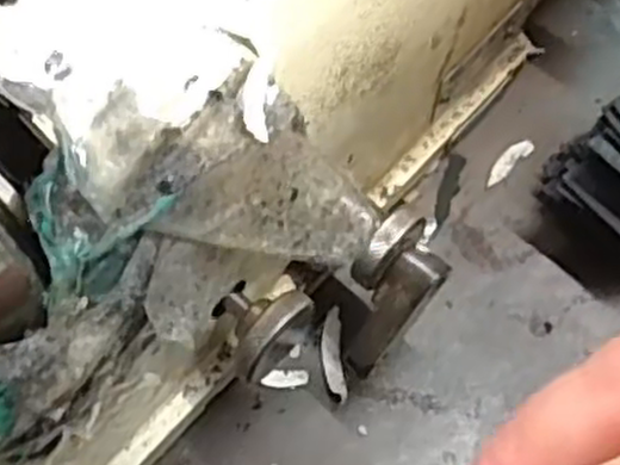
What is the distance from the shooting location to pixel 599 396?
0.150 meters

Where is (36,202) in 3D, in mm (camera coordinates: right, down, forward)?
(-75, -9, 243)

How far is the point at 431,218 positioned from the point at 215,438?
0.128 metres

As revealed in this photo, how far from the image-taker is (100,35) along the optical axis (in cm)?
25.8

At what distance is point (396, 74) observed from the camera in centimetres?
31.2

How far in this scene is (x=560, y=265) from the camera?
0.389 m

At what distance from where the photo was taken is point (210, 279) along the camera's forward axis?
10.88 inches

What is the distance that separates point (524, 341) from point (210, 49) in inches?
7.54

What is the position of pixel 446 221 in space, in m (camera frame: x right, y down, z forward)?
(0.059, -0.006, 0.392)

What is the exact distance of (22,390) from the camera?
0.791ft

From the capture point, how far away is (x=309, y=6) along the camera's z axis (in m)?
0.273

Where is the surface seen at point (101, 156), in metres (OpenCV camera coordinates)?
(-0.058, -0.022, 0.245)

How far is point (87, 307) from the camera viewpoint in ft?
0.826

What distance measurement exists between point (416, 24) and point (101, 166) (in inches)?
4.96

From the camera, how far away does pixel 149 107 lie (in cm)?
25.2

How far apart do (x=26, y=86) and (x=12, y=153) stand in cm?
2.8
